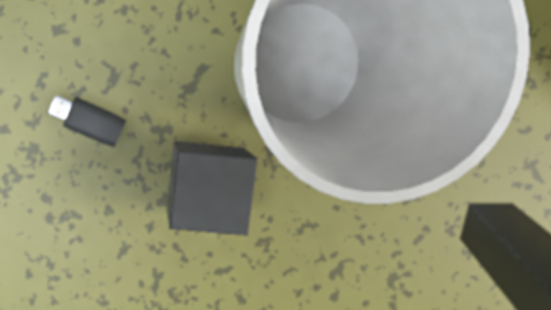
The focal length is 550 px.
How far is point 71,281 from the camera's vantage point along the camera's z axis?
225 millimetres

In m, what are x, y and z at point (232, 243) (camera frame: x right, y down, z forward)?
(-0.019, 0.038, 0.239)

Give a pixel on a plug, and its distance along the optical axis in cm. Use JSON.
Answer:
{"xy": [89, 120], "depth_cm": 21.0}

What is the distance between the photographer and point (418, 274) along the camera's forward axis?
26.1 cm

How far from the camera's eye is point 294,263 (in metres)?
0.25

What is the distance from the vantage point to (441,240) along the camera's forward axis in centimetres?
26.1

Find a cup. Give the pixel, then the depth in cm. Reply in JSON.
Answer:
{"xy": [384, 54], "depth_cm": 21.7}

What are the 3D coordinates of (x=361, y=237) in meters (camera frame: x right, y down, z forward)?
(0.036, 0.036, 0.252)

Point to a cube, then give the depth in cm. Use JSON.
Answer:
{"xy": [210, 187], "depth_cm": 20.2}

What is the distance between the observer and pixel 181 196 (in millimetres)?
200

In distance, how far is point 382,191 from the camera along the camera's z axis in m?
0.16

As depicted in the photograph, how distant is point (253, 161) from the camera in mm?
205

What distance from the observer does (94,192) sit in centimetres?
22.2
